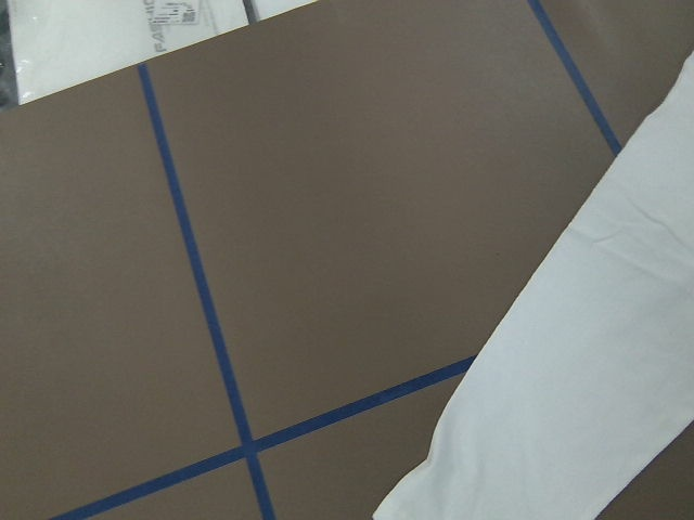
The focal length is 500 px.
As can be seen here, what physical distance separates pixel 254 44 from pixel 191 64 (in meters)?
0.067

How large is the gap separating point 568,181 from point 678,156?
103 millimetres

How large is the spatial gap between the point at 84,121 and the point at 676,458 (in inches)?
24.14

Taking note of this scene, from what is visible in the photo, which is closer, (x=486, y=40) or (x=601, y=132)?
(x=601, y=132)

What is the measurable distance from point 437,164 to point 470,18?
0.546ft

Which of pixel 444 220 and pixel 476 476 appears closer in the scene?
pixel 476 476

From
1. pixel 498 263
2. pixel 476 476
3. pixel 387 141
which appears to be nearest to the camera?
pixel 476 476

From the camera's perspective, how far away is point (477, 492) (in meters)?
0.398

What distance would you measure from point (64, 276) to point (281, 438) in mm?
249

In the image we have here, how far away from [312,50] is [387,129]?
118 mm

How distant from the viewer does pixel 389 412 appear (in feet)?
1.373

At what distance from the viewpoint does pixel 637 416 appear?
0.406 m

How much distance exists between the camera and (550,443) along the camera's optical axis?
0.405m

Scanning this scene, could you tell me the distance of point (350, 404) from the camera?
42.2 cm

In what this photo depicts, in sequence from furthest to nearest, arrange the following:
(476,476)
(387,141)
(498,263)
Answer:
(387,141), (498,263), (476,476)

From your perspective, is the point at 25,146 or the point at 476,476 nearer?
the point at 476,476

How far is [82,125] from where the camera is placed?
504 mm

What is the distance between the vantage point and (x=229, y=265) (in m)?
0.458

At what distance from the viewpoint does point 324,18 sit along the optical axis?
522 mm

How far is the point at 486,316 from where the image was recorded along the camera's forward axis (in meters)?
0.435

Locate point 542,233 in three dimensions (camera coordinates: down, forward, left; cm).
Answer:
(-2.6, 45.1, -17.4)

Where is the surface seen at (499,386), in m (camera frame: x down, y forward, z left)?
(0.102, 0.419, -0.126)

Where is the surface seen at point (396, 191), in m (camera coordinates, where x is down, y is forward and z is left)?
(-0.067, 0.468, -0.045)
